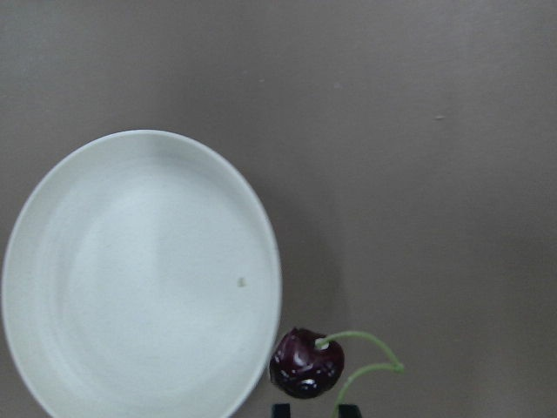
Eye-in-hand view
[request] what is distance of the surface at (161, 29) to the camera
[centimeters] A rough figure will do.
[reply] Around 31cm
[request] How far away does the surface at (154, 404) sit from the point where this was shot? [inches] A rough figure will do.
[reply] Around 10in
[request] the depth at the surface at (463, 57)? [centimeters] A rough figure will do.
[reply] Around 25cm
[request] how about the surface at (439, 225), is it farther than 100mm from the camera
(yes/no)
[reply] Yes
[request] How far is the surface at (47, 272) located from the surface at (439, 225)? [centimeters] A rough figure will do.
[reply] Around 27cm
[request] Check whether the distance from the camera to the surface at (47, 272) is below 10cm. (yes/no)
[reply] No
